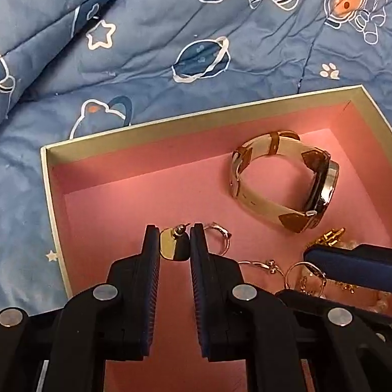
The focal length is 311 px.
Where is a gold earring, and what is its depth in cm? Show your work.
Pixel: (174, 244)
Endpoints: (174, 227), (174, 261)
Size in pixels = 261 - 227 = 34 px
Physical size ≈ 1.3 cm
Depth = focal length · physical size / size in pixels = 311 · 1.3 / 34 = 11.9 cm
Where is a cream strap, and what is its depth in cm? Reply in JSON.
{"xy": [283, 181], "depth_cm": 18.6}
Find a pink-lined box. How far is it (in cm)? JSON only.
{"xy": [369, 111], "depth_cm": 17.6}
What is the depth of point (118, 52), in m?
0.199
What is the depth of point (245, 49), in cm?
23.0
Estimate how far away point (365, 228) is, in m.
0.178
